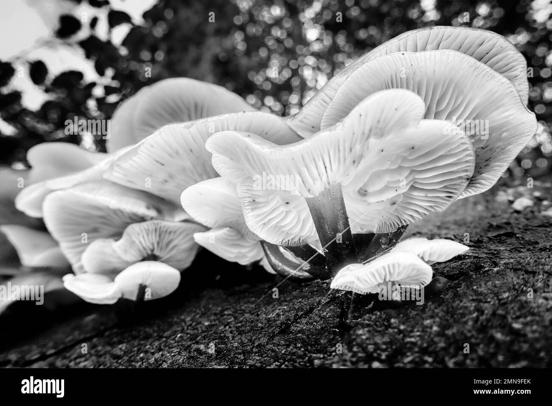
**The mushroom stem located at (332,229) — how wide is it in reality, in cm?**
0.8 centimeters

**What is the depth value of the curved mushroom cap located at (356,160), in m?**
0.079 meters

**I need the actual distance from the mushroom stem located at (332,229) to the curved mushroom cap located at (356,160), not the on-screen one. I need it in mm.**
17 millimeters

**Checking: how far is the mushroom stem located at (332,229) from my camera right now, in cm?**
8.6 centimeters

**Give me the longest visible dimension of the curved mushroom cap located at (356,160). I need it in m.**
0.053 meters

